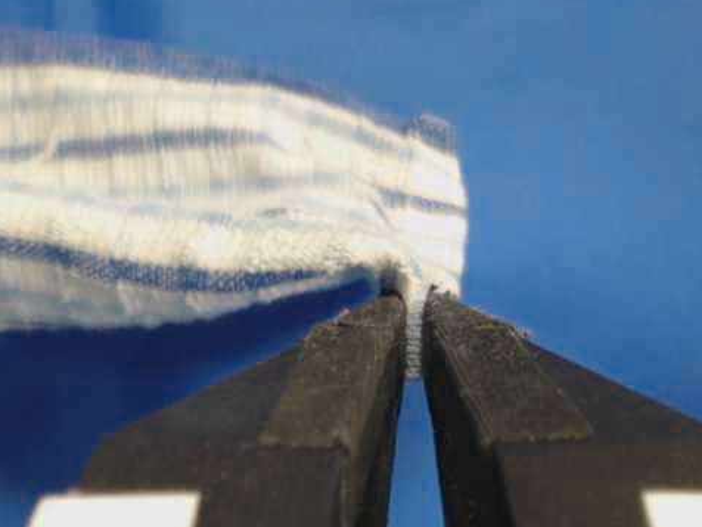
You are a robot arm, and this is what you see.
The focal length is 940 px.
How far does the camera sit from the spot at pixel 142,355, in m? 0.237 m.
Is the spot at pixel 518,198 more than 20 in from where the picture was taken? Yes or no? No.
